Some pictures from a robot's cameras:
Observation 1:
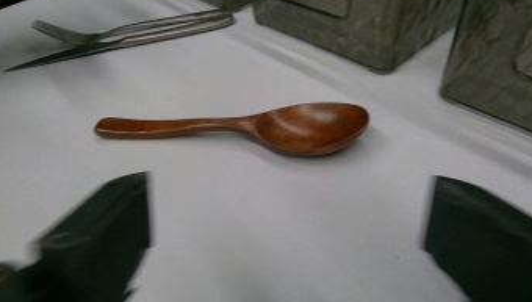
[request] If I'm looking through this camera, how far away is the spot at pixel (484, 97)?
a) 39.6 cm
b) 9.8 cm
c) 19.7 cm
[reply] c) 19.7 cm
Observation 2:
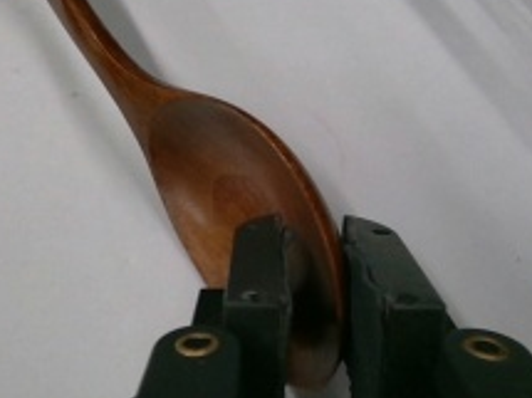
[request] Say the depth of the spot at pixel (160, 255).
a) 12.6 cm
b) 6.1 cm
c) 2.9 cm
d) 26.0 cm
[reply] a) 12.6 cm
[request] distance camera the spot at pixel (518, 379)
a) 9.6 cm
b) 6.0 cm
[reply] b) 6.0 cm
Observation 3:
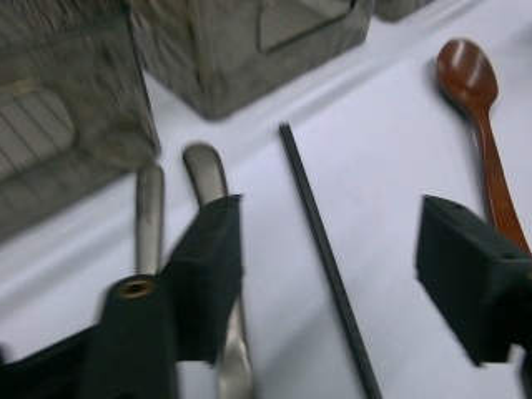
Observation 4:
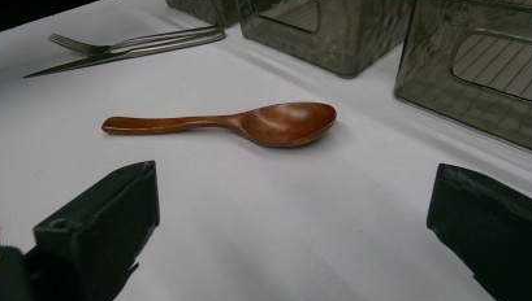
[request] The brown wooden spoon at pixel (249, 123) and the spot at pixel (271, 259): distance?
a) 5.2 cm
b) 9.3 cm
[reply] b) 9.3 cm
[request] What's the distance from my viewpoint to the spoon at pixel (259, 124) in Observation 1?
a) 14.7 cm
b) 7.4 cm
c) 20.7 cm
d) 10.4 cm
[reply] c) 20.7 cm
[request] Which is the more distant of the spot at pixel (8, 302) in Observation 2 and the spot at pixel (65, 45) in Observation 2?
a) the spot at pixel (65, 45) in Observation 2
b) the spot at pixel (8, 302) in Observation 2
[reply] a) the spot at pixel (65, 45) in Observation 2
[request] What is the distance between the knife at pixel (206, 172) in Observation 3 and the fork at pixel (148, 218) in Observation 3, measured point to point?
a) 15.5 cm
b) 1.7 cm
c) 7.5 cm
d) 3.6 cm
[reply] d) 3.6 cm
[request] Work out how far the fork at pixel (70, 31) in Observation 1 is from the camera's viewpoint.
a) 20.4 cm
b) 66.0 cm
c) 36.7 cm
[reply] c) 36.7 cm
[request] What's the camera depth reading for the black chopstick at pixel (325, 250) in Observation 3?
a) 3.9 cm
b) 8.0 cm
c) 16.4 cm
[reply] c) 16.4 cm
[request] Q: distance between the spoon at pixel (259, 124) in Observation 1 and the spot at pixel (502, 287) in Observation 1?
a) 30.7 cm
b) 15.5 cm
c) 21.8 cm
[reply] b) 15.5 cm
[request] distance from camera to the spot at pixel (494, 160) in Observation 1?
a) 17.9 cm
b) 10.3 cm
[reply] a) 17.9 cm
